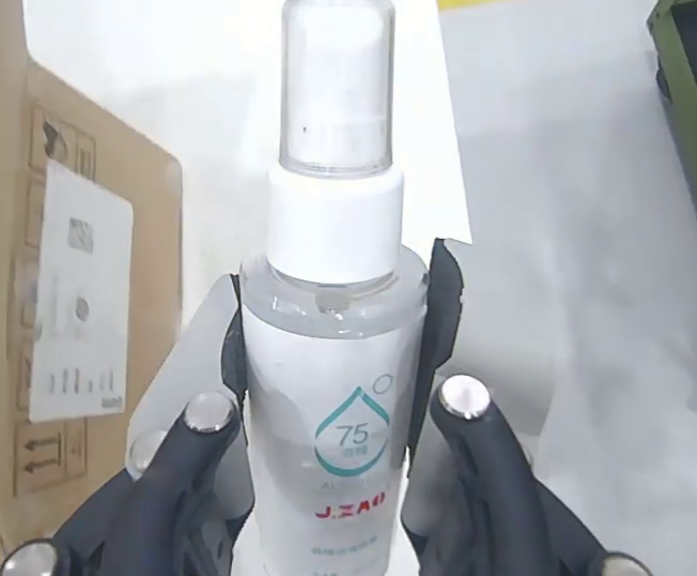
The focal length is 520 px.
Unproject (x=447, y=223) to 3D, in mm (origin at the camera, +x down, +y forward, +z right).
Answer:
(-42, 351, 63)

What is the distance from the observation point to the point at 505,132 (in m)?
0.948

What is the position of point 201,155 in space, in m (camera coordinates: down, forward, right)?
(-0.099, 0.394, -0.118)

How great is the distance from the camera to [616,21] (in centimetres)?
94.7

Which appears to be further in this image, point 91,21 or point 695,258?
point 695,258

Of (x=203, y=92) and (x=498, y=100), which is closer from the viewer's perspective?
(x=203, y=92)

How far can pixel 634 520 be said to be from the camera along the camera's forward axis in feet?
2.763

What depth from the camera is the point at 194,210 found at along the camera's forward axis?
1.280ft

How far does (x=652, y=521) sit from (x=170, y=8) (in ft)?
3.261

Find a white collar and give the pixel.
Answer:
(335, 226)

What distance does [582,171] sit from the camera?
3.023ft

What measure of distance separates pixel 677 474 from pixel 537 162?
58.5cm

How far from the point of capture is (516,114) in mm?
950

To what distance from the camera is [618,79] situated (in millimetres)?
933

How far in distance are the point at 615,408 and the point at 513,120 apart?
54.0 centimetres

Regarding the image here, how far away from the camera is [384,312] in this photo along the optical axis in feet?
0.341

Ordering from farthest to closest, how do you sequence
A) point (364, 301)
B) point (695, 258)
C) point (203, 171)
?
point (695, 258), point (203, 171), point (364, 301)

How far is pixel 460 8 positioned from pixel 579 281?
22.52 inches
